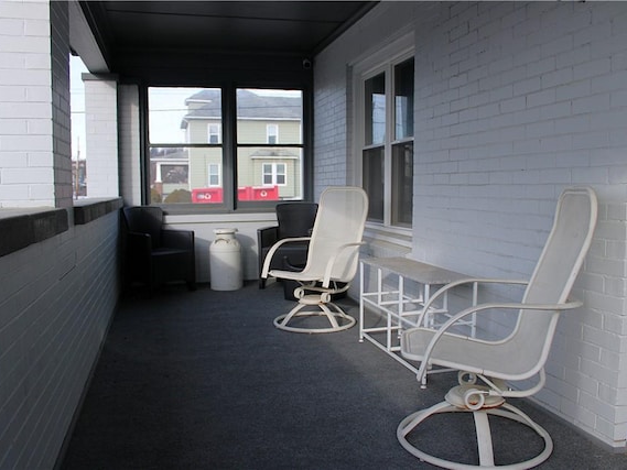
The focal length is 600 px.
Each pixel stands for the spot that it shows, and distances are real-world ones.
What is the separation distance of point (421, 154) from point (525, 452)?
7.65 feet

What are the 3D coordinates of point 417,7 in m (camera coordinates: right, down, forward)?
(0.76, -1.67, 4.34)

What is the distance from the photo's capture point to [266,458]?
8.23ft

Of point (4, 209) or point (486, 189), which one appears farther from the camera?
point (486, 189)

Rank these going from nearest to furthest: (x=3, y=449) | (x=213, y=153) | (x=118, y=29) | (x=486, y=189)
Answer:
(x=3, y=449) < (x=486, y=189) < (x=118, y=29) < (x=213, y=153)

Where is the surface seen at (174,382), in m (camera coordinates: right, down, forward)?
(-0.81, 0.86, 3.50)

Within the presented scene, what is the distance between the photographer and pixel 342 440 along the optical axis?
2670 millimetres

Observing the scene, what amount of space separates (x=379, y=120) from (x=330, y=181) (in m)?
1.30

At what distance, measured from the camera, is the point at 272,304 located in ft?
18.9

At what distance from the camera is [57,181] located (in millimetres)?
2875

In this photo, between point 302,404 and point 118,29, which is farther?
point 118,29

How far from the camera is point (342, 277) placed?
4.77m

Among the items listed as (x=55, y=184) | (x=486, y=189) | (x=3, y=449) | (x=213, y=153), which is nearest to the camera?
(x=3, y=449)

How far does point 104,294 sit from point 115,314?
84 cm

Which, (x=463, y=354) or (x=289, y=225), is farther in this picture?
(x=289, y=225)

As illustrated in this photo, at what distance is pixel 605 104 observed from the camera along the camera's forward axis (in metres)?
2.50

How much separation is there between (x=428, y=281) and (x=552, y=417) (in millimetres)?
953

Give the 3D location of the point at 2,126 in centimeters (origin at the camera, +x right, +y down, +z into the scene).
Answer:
(-144, -50, 279)

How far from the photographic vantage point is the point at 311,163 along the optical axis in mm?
7331

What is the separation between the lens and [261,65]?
7165mm

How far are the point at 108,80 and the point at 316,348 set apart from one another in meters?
4.21

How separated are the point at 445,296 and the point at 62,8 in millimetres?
2678

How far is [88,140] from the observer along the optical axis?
6.78m
